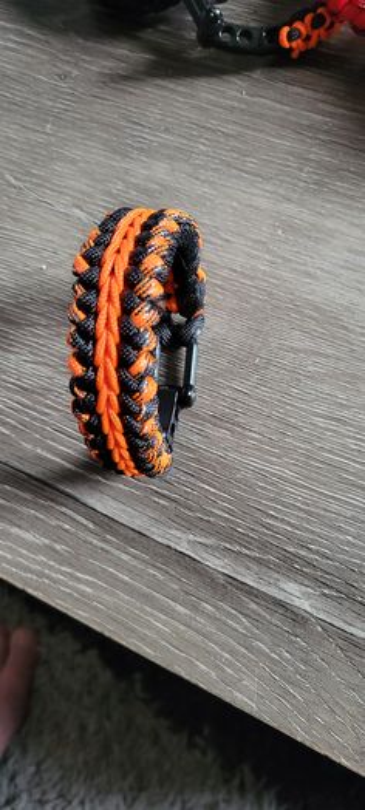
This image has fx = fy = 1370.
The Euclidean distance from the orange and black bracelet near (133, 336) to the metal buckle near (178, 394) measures 7.1 centimetres.
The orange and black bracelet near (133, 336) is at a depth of 37.4 centimetres.
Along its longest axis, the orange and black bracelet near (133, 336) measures 7.4 centimetres.
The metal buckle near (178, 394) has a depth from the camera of 44.2 centimetres.
